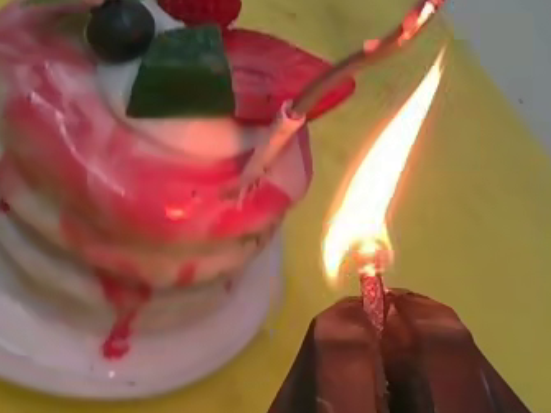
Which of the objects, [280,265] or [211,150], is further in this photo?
[280,265]

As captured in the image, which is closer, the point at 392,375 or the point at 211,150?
the point at 392,375

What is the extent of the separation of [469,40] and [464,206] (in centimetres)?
16.4

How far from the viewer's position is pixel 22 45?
14.8cm

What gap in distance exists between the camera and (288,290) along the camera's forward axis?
0.224 metres

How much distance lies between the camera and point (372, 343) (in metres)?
0.076

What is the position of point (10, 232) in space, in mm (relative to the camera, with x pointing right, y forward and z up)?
(-64, 160, -7)

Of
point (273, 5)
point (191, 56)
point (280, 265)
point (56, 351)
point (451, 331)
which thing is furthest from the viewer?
point (273, 5)

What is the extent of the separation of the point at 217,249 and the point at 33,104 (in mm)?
51

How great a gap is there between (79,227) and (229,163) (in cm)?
3.7

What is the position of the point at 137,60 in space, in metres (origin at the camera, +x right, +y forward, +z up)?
(-0.030, 0.145, 0.032)

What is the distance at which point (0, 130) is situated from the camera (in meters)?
0.149

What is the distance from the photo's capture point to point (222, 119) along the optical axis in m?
0.148

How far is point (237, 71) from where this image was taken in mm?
152

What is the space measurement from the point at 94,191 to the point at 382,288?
0.236 feet

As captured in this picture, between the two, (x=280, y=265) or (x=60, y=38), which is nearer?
(x=60, y=38)

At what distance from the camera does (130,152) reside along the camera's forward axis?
0.141 metres

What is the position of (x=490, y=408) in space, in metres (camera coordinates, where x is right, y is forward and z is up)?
(0.023, 0.067, -0.022)

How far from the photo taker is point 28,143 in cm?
14.3

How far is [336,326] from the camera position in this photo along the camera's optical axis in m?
0.078

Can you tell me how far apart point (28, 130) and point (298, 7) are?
0.671 feet

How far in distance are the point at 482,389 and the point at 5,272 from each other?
5.31 inches

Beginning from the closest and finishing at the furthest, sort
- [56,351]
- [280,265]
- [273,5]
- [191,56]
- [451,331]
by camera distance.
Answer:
[451,331] → [191,56] → [56,351] → [280,265] → [273,5]
